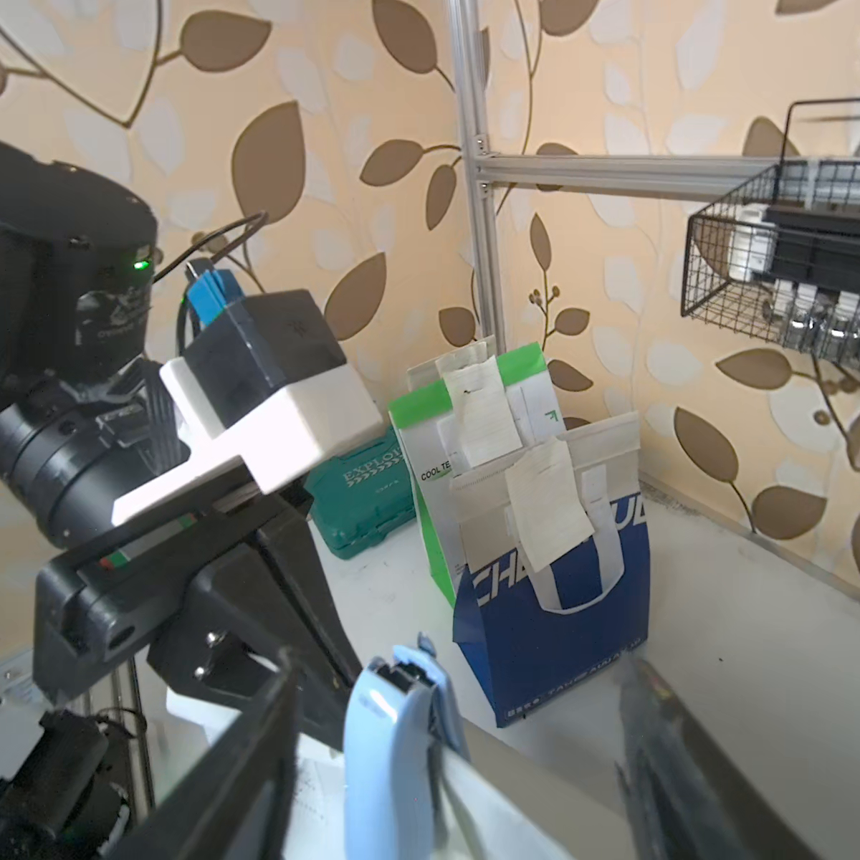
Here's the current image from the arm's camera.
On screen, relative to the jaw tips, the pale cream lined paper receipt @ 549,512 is higher.
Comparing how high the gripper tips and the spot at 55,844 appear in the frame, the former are higher.
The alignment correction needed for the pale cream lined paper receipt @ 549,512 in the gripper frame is 3.3 in to the right and 6.9 in down.
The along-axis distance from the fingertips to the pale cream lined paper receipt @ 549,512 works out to 11.6 in.
